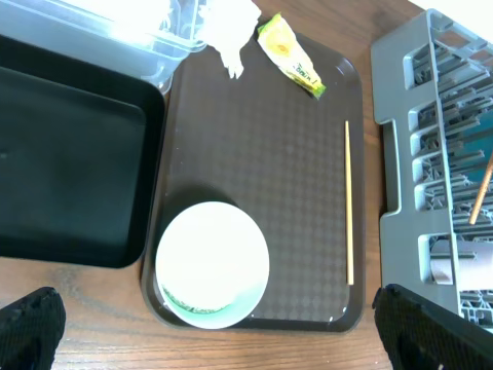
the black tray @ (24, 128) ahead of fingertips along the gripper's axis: 0.234 metres.
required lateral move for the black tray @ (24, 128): Left.
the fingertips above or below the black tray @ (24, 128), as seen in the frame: Below.
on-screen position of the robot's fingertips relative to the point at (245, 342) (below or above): Above.
